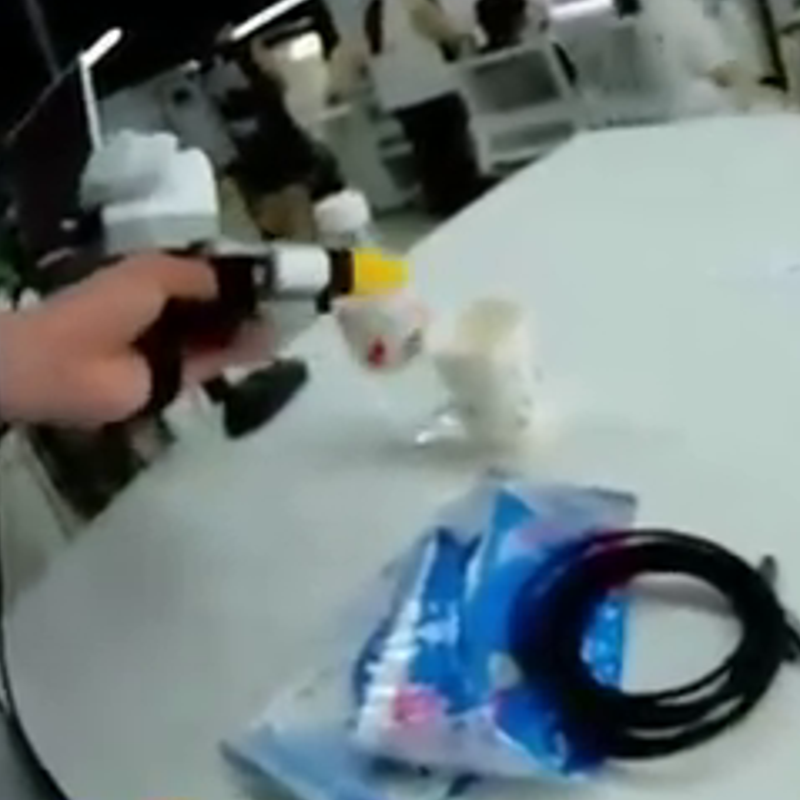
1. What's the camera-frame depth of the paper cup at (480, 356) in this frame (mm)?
401 millimetres
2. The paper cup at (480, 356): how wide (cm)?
5.4 centimetres
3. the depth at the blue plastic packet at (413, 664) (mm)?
308 millimetres
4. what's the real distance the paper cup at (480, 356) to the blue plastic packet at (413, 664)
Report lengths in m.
0.181 metres
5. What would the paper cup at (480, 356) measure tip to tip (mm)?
94 millimetres
